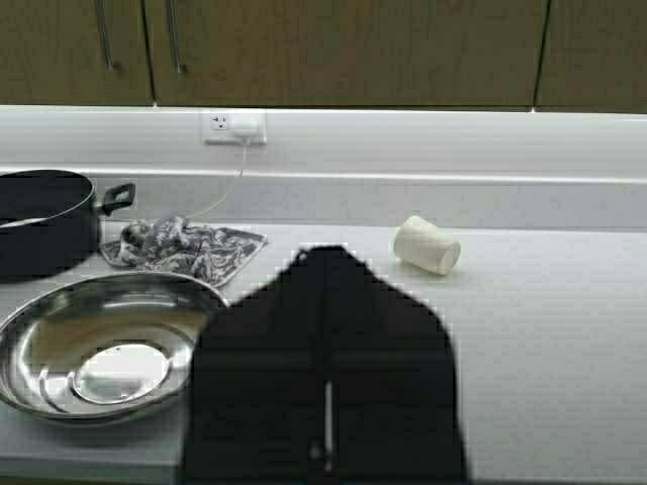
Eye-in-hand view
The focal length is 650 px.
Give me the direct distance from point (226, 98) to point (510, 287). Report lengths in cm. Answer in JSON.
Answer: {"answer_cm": 50.4}
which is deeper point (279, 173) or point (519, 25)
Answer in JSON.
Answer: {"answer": "point (279, 173)"}
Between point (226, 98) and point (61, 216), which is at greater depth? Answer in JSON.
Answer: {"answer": "point (61, 216)"}
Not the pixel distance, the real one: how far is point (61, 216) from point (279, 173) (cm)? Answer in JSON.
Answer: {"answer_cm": 35.6}
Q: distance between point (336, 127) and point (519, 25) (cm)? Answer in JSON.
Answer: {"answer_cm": 45.3}
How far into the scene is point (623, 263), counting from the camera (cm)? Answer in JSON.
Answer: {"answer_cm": 104.1}
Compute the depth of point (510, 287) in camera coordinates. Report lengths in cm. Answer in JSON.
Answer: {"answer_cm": 97.4}
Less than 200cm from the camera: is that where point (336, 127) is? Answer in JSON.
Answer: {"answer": true}
